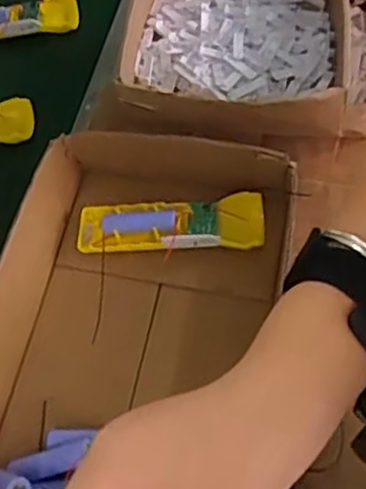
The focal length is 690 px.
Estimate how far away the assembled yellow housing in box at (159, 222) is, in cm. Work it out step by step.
Opposite edges: (79, 224), (264, 221)
True span: about 16.4 cm
Span in pixels = sqrt((264 - 79)^2 + (224 - 221)^2) = 185 px
Distance from the camera = focal length * true span / span in pixels = 690 * 16.4 / 185 = 61.2 cm
